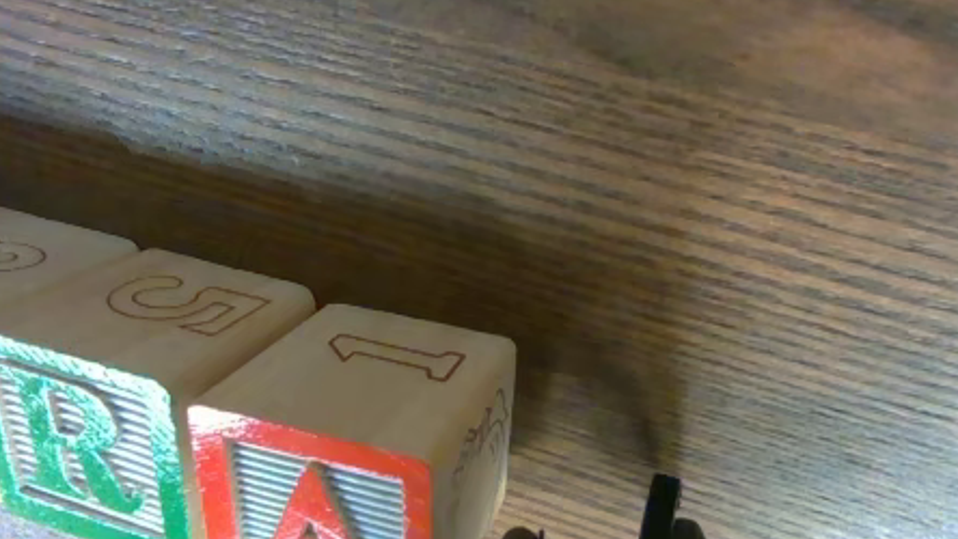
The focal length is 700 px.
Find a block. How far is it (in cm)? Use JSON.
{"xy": [350, 432], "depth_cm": 7.8}
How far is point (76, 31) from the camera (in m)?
0.098
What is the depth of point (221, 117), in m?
0.097
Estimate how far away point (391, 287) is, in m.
0.101
